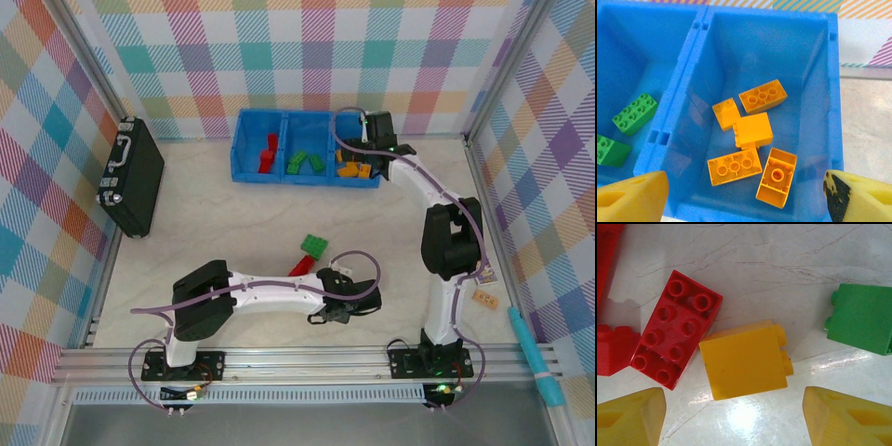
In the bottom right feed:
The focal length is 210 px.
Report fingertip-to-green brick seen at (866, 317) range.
76 mm

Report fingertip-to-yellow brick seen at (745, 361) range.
18 mm

